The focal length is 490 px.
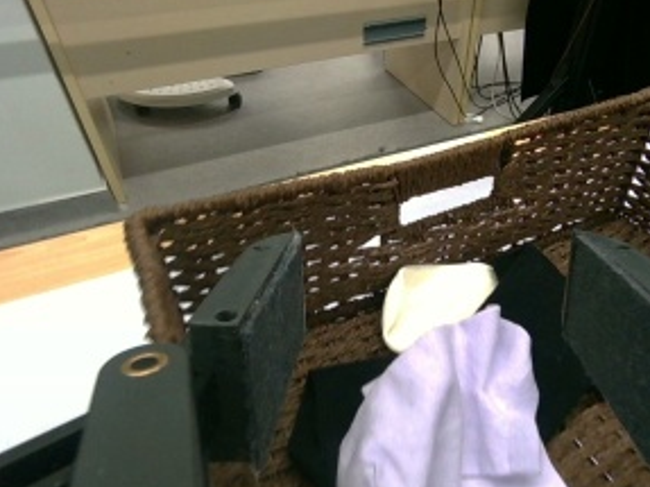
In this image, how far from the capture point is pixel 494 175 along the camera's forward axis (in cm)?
32.9

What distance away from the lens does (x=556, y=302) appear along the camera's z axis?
0.293 m

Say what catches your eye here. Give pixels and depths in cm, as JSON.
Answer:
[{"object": "lilac cloth", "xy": [460, 420], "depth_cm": 24.3}, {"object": "cream cloth", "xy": [431, 297], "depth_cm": 32.5}]

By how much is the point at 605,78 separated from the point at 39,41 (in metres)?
1.558

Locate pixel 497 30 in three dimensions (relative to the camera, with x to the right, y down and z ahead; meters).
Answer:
(0.579, -0.719, 1.591)

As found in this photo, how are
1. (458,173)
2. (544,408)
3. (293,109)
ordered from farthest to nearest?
(293,109) > (458,173) > (544,408)

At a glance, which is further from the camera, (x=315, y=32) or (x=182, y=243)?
(x=315, y=32)

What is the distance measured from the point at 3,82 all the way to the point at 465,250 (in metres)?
1.296

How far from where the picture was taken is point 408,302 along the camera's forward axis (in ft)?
1.065

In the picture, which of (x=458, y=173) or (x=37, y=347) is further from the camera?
(x=37, y=347)

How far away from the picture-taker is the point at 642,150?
367mm

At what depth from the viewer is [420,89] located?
192.9cm

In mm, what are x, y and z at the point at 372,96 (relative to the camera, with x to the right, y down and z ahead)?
(197, -601, 1995)

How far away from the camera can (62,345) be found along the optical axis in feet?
1.180

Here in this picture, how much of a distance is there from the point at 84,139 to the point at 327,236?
4.246 feet

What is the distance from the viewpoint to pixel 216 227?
27.5cm

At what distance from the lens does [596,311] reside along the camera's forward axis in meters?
0.087

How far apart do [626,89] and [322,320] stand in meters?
1.489
